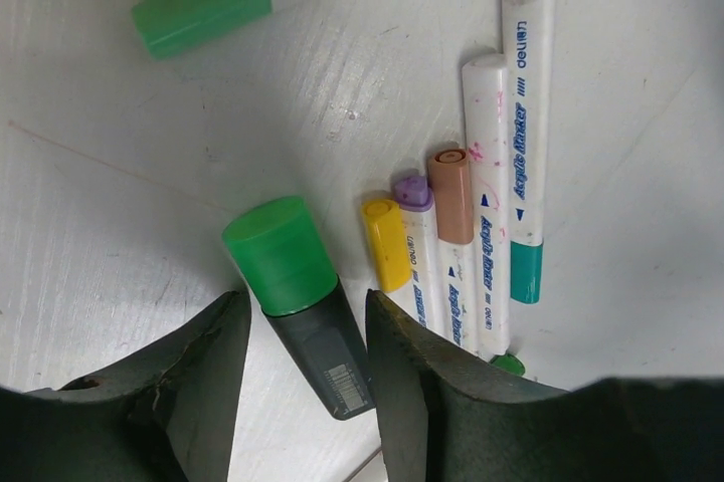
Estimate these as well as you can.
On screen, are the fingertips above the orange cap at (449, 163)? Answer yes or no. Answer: No.
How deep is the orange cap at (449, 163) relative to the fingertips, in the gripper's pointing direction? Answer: 2.3 centimetres.
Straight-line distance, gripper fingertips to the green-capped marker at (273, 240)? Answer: 3.4 centimetres.
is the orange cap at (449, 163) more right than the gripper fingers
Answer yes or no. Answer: Yes.
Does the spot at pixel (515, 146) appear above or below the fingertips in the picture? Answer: Above.
